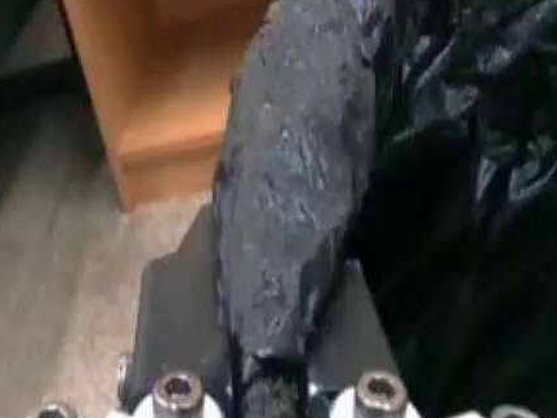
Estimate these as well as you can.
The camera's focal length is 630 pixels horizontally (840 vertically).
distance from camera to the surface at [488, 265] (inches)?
It's about 7.9 inches away.

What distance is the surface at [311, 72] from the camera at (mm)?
It's about 126 millimeters away.

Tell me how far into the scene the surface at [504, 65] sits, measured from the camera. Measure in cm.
Looks like 18.1 centimeters.

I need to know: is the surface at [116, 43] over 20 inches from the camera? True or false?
True.

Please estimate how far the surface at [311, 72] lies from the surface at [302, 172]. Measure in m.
Looks like 0.019 meters.

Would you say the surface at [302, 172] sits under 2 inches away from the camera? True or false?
False.

